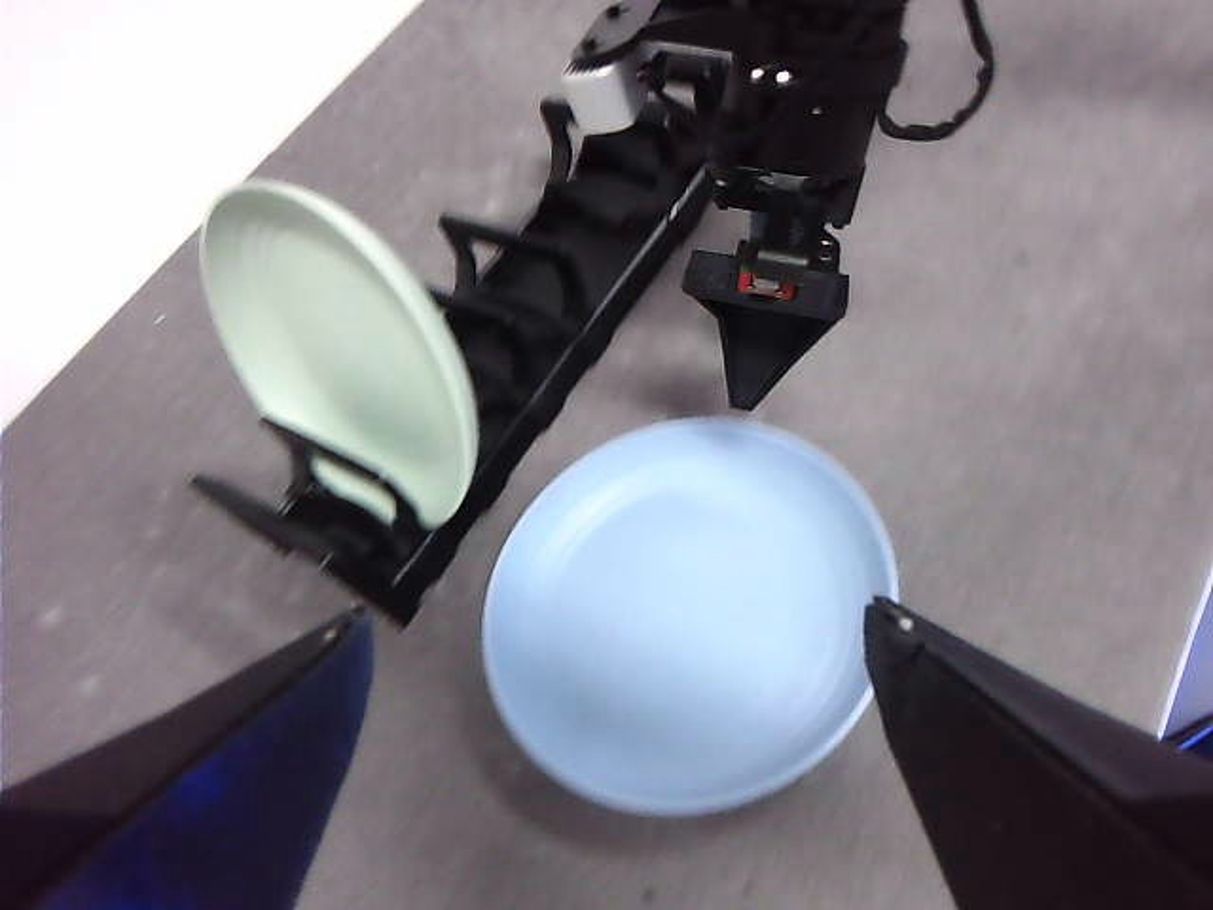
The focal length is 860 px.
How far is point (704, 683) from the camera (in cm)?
40.8
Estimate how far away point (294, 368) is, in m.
0.514
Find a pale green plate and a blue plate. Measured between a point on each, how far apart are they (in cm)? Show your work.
Pale green plate: at (343, 351), depth ≈ 48.1 cm
Blue plate: at (679, 592), depth ≈ 43.7 cm
Difference in the image plane ≈ 22.4 cm
Depth difference = 48.1 - 43.7 = 4.4 cm
Distance = sqrt(difference in the image plane^2 + depth difference^2) = sqrt(22.4^2 + 4.4^2) = 22.8 cm
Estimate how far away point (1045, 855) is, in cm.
8.8
